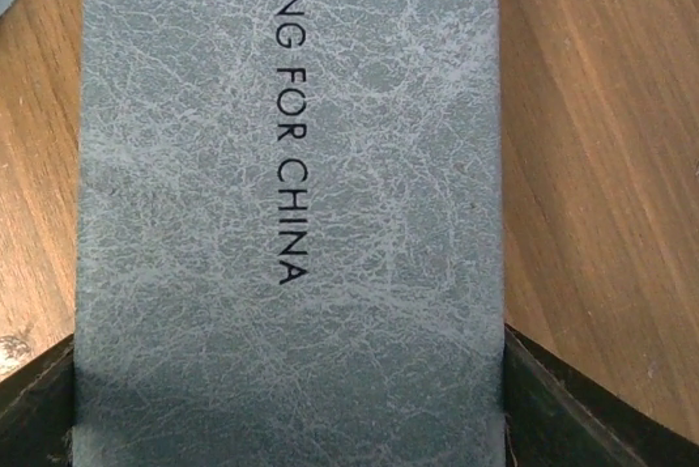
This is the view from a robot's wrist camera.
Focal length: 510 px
The up/down move of the end effector in its own frame that lines it up with the blue-grey case @ (289, 124) is 4.5 cm up.
